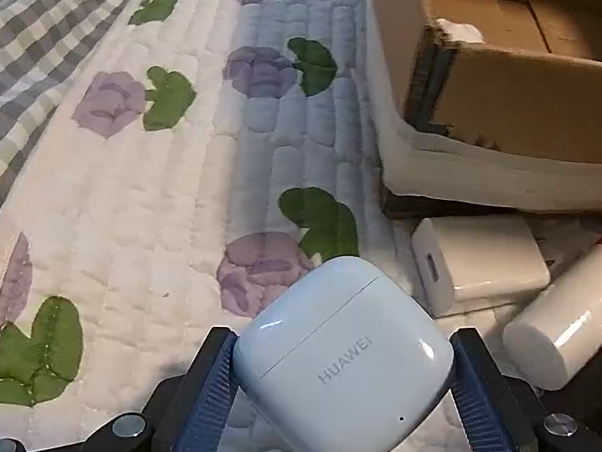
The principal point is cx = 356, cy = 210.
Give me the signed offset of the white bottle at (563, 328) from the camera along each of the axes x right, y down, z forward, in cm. [8.2, 3.9, 15.3]
